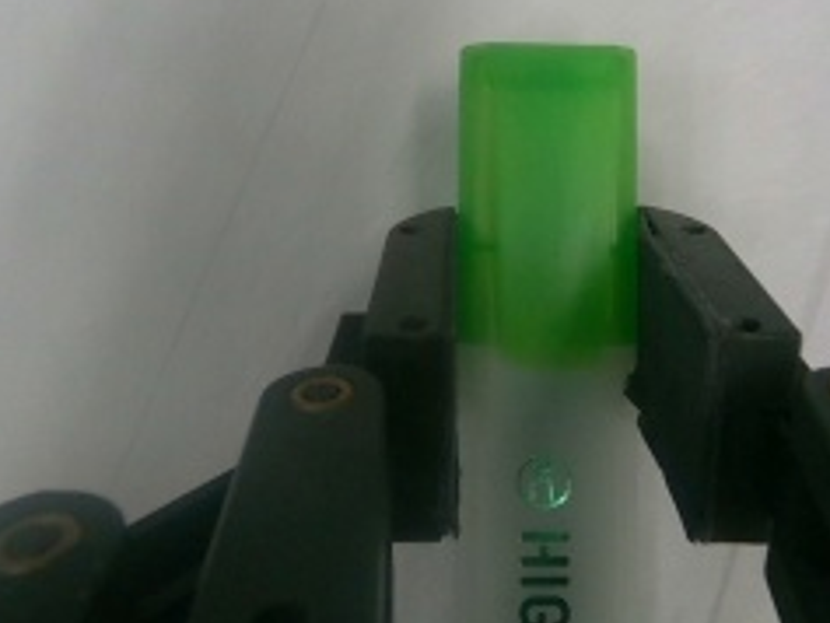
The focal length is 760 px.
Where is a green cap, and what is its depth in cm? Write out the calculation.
Location: (544, 92)
Edges: (548, 47), (548, 365)
Span in pixels = 365 - 47 = 318 px
Real span ~ 3.7 cm
Distance = focal length * real span / span in pixels = 760 * 3.7 / 318 = 8.8 cm
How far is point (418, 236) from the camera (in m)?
0.091
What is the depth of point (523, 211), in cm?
8.8
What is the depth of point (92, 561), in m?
0.053
